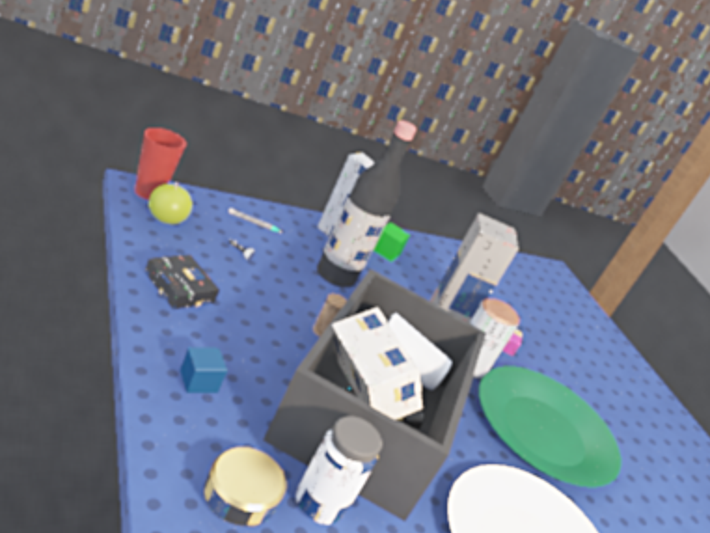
In this image, the depth of pixel (369, 217) is roughly 119.2 cm.
The camera is separated from the plate located at (550, 425) by 116.8 cm.
The camera depth at the cup located at (157, 161) is 120.5 cm.
The distance between the lens and the can located at (245, 487) is 79.5 cm.
From the viewpoint of this photo, the cube located at (204, 369) is 90.8 cm away.
Looking through the camera, pixel (403, 310) is about 110.9 cm away.
Pixel (470, 310) appears at a camera distance of 124.9 cm.
Pixel (628, 446) sits 121.6 cm from the camera.
